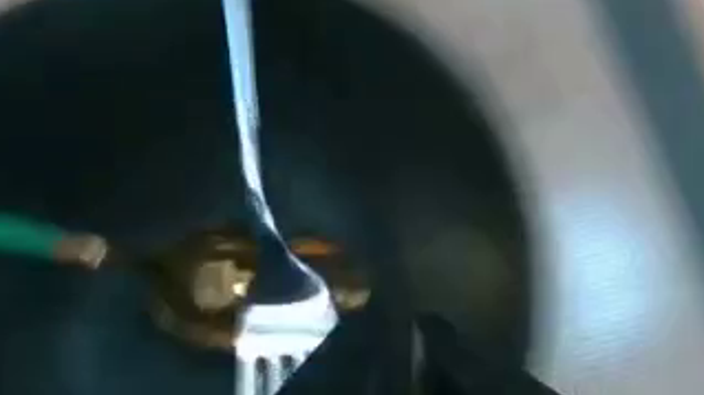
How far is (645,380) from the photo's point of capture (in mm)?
184

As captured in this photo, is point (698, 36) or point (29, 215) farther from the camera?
point (698, 36)

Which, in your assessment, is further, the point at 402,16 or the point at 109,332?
the point at 402,16

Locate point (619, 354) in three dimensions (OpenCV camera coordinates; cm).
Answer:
(6.9, 4.1, 18.7)

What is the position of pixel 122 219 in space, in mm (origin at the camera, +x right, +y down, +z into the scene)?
(-61, 6, 187)

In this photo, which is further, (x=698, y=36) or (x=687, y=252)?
(x=698, y=36)

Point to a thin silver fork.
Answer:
(279,329)

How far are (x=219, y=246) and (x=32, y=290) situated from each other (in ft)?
0.168

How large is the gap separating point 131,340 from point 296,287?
4.6 cm

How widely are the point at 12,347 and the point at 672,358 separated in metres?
0.170

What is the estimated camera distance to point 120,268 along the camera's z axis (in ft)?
0.616

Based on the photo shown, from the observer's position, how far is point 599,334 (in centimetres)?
18.9

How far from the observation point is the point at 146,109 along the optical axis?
179 mm

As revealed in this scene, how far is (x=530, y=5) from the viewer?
224mm

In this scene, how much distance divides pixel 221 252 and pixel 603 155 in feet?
0.362

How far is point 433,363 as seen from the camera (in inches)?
3.49

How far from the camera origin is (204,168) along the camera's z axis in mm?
187

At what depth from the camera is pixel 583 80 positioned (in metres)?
0.214
